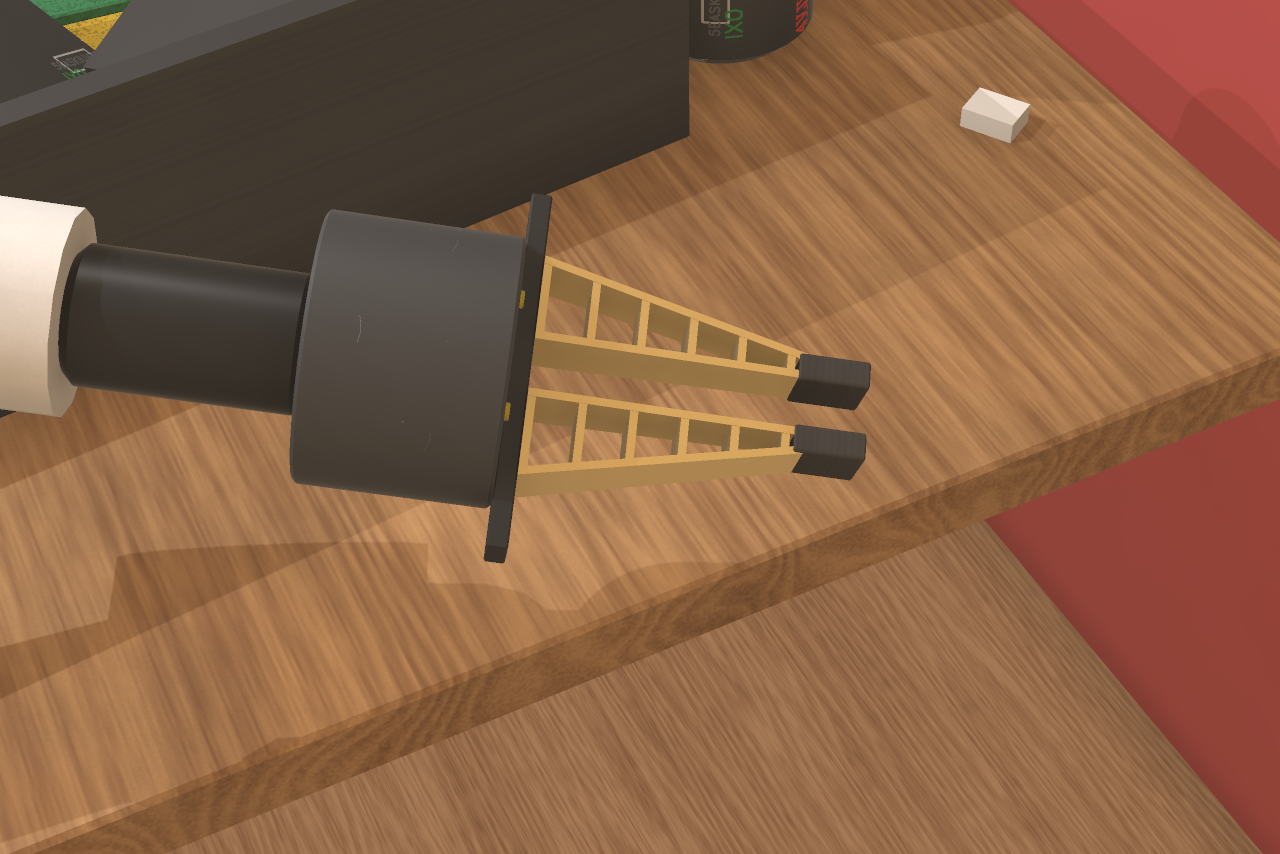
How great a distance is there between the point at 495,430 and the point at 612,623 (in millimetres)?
151

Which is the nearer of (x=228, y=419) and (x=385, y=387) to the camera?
(x=385, y=387)

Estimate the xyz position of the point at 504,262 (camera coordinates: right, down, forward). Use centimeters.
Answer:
(-3.7, -4.5, 54.3)

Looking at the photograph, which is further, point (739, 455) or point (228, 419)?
point (228, 419)

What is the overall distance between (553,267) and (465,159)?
0.742ft

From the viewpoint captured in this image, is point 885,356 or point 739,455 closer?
point 739,455

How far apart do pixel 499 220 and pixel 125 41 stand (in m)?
0.169

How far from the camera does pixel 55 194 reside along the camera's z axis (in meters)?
0.691

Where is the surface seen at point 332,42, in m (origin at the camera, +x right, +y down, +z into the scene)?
(-0.110, -0.138, 0.716)

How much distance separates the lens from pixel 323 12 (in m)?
0.706

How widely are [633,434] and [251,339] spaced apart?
10.8 centimetres

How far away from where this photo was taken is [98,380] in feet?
1.804

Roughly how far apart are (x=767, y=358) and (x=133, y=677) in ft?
0.779

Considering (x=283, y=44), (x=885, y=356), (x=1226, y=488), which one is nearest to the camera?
(x=283, y=44)

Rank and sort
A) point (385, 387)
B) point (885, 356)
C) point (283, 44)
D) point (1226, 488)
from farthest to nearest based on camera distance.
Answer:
point (1226, 488)
point (885, 356)
point (283, 44)
point (385, 387)

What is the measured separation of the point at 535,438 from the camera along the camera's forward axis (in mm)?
724

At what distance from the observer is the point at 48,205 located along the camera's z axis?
55.2 cm

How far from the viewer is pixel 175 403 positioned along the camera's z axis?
741mm

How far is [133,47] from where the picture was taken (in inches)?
31.86

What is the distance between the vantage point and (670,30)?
804mm

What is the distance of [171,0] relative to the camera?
0.816 meters

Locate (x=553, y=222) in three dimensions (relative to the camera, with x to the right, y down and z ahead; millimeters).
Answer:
(-35, -83, 809)

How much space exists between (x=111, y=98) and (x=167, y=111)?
22 mm
